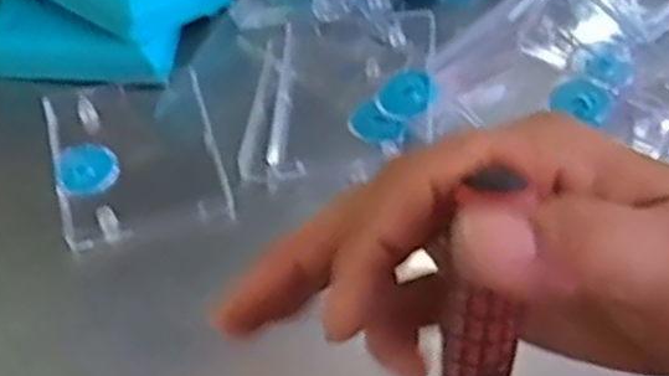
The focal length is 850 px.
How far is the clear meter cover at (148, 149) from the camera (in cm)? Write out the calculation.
Opposite edges: (52, 190), (221, 155)
Physical size ≈ 9.5 cm
Size in the image = √((221 − 52)² + (190 − 155)²) = 173 px
Depth = focal length × physical size ÷ size in the image = 850 × 9.5 ÷ 173 = 46.7 cm
